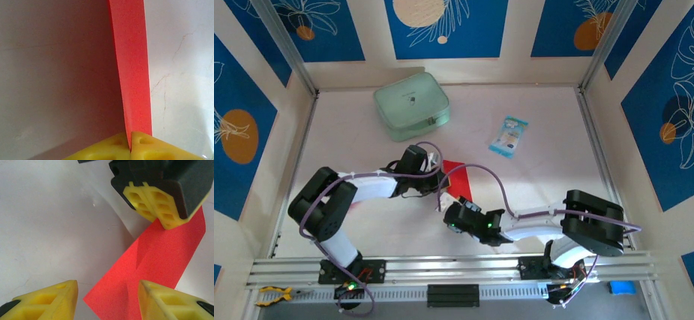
the red paper @ (128, 41) position wrt fingertips: 0 cm left / 3 cm up / 6 cm forward
